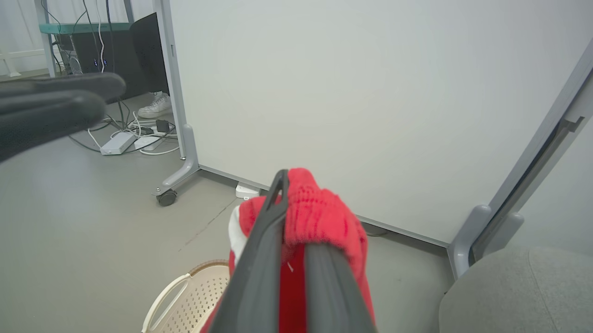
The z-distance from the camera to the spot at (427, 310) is 22.5 inches.
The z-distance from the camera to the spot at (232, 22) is 23.1 inches.
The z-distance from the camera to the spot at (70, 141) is 43.9 inches.
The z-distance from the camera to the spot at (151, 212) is 30.4 inches.
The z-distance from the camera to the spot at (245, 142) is 30.0 inches.
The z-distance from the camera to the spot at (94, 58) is 54.3 inches.
